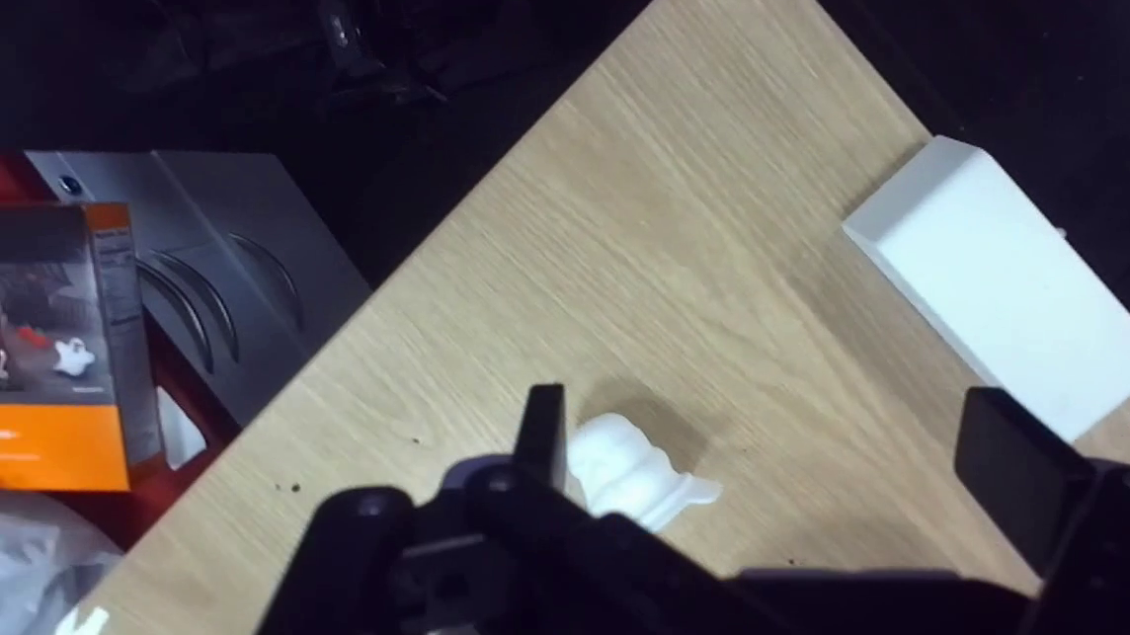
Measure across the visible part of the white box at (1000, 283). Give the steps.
Actual size ≈ 18.4 cm
Endpoints: (897, 172), (1115, 407)
Size in pixels = √((1115 − 897)² + (407 − 172)²) = 321 px
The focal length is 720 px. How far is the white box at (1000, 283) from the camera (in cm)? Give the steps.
Depth = focal length × actual size ÷ size in pixels = 720 × 18.4 ÷ 321 = 41.3 cm
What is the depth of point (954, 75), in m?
1.116
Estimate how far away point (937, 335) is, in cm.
47.9
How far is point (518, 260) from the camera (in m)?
0.465
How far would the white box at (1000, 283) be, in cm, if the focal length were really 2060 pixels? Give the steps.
Depth = focal length × actual size ÷ size in pixels = 2060 × 18.4 ÷ 321 = 118.1 cm
